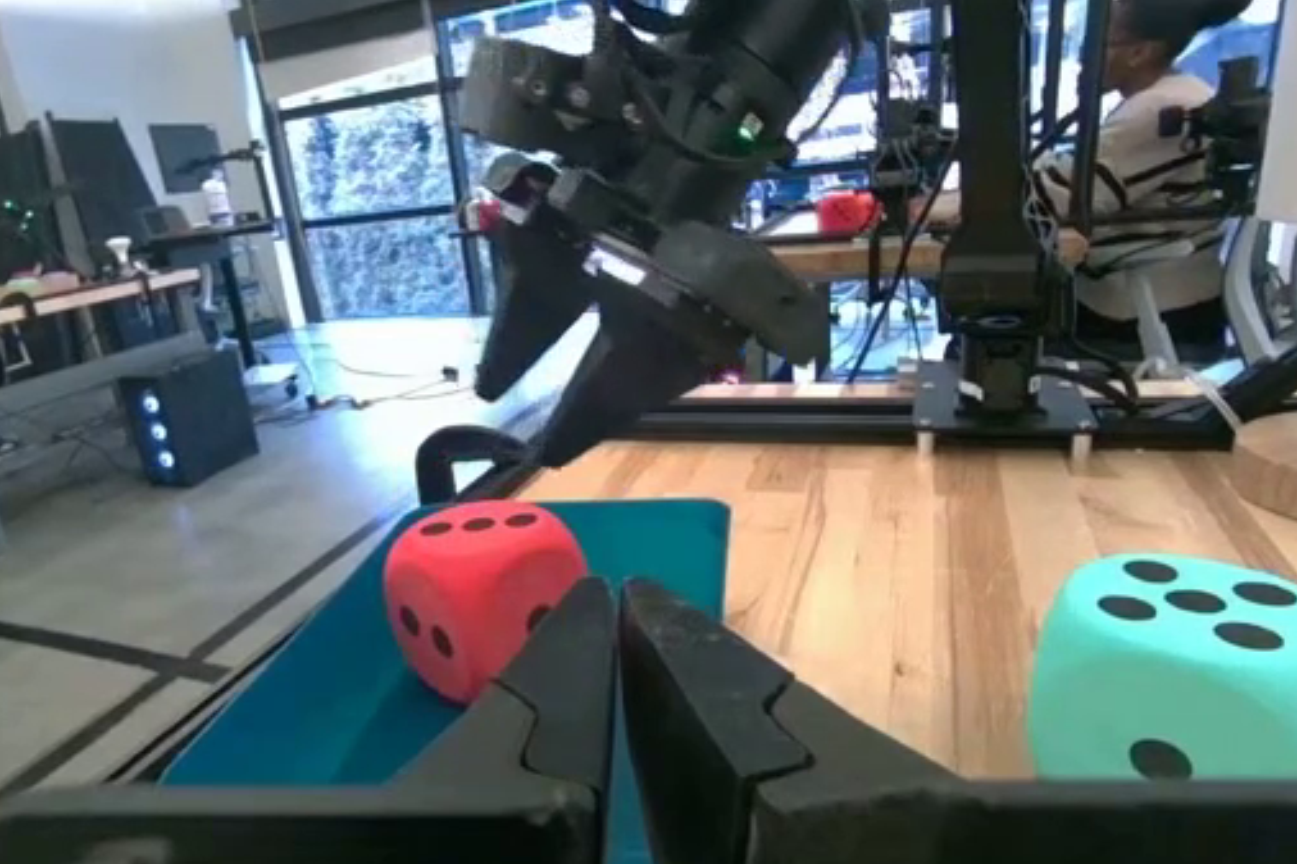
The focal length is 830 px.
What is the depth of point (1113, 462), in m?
0.593
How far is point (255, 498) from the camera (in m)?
3.277
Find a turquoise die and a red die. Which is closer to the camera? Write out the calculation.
Turquoise die: pixel (1193, 649), depth ≈ 26.2 cm
Red die: pixel (485, 562), depth ≈ 39.0 cm
Comparison: 26.2 < 39.0
Closer to the camera: turquoise die
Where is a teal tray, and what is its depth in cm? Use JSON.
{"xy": [331, 721], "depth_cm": 39.1}
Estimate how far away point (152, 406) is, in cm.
340.6
